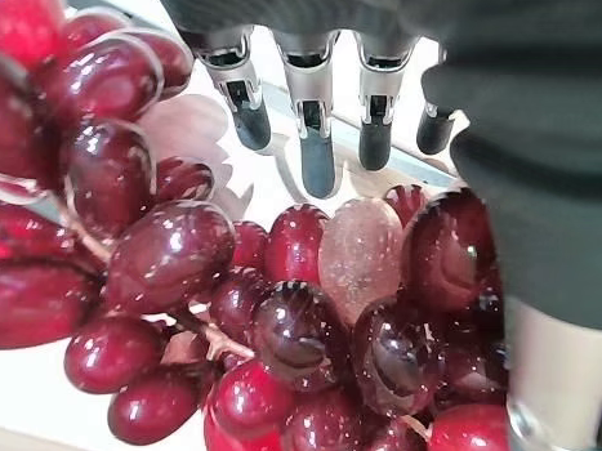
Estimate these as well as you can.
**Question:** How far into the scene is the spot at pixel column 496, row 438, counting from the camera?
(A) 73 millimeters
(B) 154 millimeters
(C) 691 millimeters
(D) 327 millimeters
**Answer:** A

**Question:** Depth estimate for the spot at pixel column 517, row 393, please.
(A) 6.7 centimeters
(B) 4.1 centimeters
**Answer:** A

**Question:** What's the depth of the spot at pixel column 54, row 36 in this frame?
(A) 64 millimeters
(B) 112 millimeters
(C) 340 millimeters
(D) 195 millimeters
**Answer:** B

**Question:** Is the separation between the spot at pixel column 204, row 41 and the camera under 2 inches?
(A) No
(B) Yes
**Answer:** A

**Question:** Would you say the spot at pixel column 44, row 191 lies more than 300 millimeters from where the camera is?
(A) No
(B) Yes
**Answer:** A

